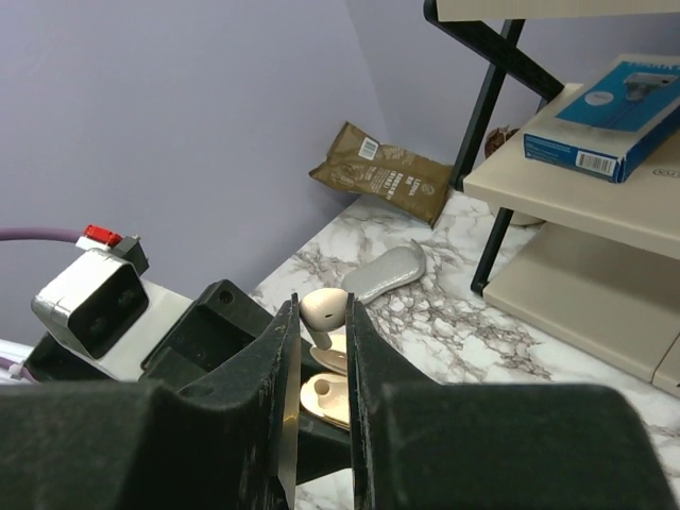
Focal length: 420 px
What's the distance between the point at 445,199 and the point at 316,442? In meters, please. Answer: 0.718 m
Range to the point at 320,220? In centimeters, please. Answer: 96.4 cm
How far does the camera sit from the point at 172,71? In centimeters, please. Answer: 66.6 cm
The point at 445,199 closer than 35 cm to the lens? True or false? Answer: false
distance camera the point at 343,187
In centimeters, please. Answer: 83.2 cm
